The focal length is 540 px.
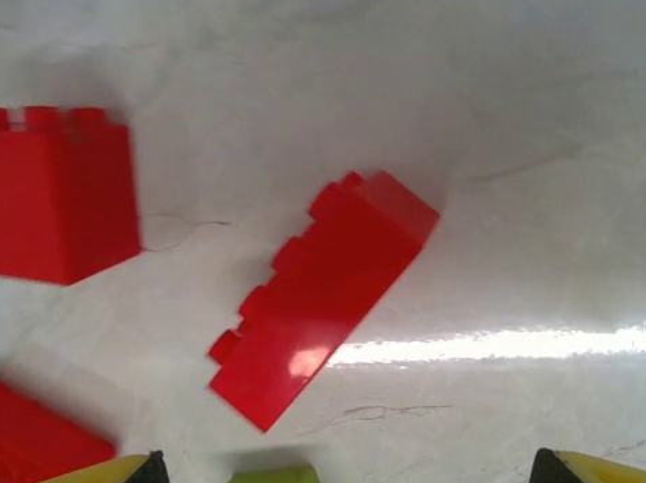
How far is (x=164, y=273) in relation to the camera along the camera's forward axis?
166 mm

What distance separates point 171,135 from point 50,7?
0.048 metres

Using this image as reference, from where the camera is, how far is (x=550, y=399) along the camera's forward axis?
138 mm

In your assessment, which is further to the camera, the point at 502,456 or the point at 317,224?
the point at 502,456

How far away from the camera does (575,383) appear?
0.442 feet

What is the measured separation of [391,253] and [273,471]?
0.101m

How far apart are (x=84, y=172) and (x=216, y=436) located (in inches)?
3.69

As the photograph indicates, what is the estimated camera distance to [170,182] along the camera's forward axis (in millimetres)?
157

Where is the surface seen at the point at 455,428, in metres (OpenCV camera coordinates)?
(0.037, 0.053, 0.149)

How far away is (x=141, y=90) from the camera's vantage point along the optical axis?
0.153 metres

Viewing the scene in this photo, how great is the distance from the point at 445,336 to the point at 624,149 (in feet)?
0.203

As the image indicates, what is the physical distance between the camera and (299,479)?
16.2cm

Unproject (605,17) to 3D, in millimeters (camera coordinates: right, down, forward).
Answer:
(59, -47, 114)

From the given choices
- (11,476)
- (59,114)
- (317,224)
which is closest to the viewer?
(317,224)

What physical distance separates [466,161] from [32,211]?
107mm

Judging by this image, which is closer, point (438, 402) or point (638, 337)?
point (638, 337)

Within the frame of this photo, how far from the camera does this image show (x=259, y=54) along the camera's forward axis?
140 mm

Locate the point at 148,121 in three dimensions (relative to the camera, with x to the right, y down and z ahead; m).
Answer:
(-0.049, -0.033, 0.155)

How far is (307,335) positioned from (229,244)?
4.7 cm

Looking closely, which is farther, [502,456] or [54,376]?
[54,376]

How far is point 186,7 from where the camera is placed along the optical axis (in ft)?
0.467

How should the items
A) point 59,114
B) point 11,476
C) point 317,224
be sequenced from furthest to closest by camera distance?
point 11,476 → point 59,114 → point 317,224

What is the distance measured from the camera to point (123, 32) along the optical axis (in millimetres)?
150
